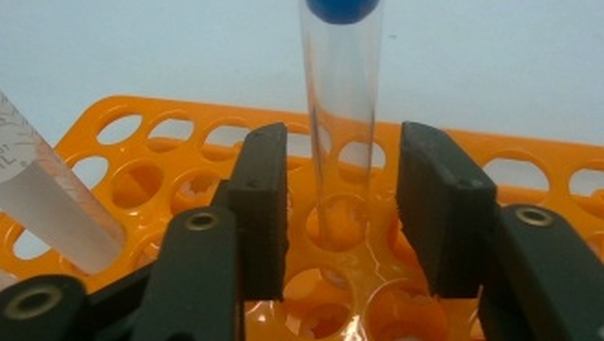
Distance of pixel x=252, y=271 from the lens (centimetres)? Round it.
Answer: Approx. 7 centimetres
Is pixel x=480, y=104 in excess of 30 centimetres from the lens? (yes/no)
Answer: No
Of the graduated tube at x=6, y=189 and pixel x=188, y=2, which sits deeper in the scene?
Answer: Pixel x=188, y=2
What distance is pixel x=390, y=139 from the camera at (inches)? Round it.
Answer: Approx. 5 inches
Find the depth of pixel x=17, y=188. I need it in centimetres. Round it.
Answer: Approx. 9 centimetres
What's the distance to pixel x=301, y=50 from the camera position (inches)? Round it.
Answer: Approx. 9 inches
